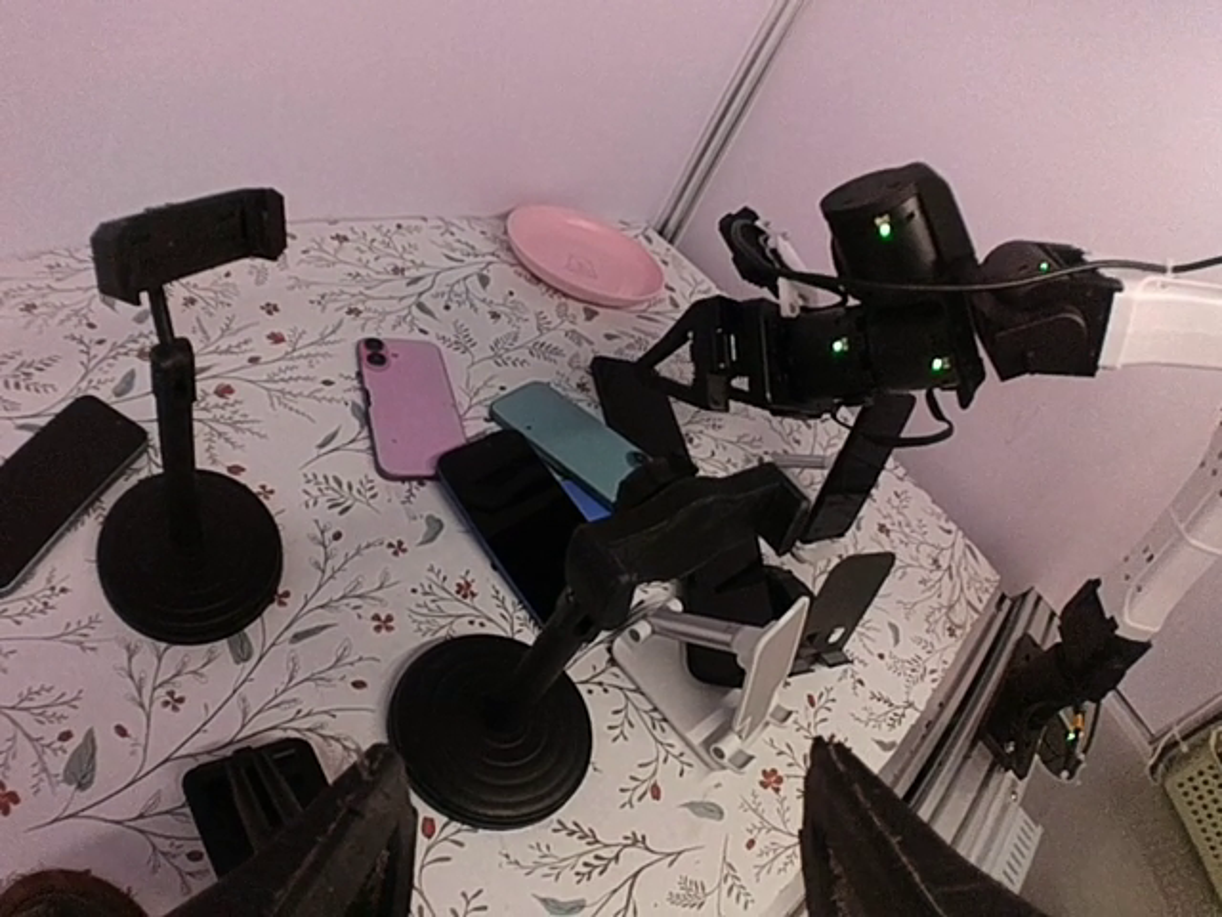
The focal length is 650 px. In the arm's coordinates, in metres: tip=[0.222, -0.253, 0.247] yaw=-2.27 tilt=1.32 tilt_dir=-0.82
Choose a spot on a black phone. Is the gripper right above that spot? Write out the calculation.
Black phone: pixel (510, 497)
Going straight down, the gripper lands at: (389, 913)
Error right in the image ≈ 0.029 m
Error up in the image ≈ 0.266 m
Image right, in the arm's axes = (cos(yaw), sin(yaw)) = (cos(-2.27), sin(-2.27)) = (-0.644, -0.765)
Image up, in the arm's axes = (-sin(yaw), cos(yaw)) = (0.765, -0.644)
Move = error right * image right + error up * image up = 0.029 * (-0.644, -0.765) + 0.266 * (0.765, -0.644) = (0.185, -0.193) m
Target = tip + move = (0.222, -0.253) + (0.185, -0.193) = (0.407, -0.446) m
Length of the move = sqrt(0.185^2 + (-0.193)^2) = 0.267 m
Lined up (within 0.02 m)? 0.267 >= 0.02, so no
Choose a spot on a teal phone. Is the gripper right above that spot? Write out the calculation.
Teal phone: pixel (566, 434)
Going straight down, the gripper lands at: (389, 913)
Error right in the image ≈ 0.066 m
Error up in the image ≈ 0.353 m
Image right, in the arm's axes = (cos(yaw), sin(yaw)) = (cos(-2.27), sin(-2.27)) = (-0.644, -0.765)
Image up, in the arm's axes = (-sin(yaw), cos(yaw)) = (0.765, -0.644)
Move = error right * image right + error up * image up = 0.066 * (-0.644, -0.765) + 0.353 * (0.765, -0.644) = (0.228, -0.278) m
Target = tip + move = (0.222, -0.253) + (0.228, -0.278) = (0.450, -0.531) m
Length of the move = sqrt(0.228^2 + (-0.278)^2) = 0.360 m
Lined up (within 0.02 m)? 0.360 >= 0.02, so no
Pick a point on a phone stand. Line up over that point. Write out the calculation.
Phone stand: pixel (188, 545)
Going straight down, the gripper lands at: (389, 913)
Error right in the image ≈ -0.148 m
Error up in the image ≈ 0.155 m
Image right, in the arm's axes = (cos(yaw), sin(yaw)) = (cos(-2.27), sin(-2.27)) = (-0.644, -0.765)
Image up, in the arm's axes = (-sin(yaw), cos(yaw)) = (0.765, -0.644)
Move = error right * image right + error up * image up = -0.148 * (-0.644, -0.765) + 0.155 * (0.765, -0.644) = (0.214, 0.013) m
Target = tip + move = (0.222, -0.253) + (0.214, 0.013) = (0.436, -0.240) m
Length of the move = sqrt(0.214^2 + 0.013^2) = 0.214 m
Lined up before moving (within 0.02 m)? 0.214 >= 0.02, so no
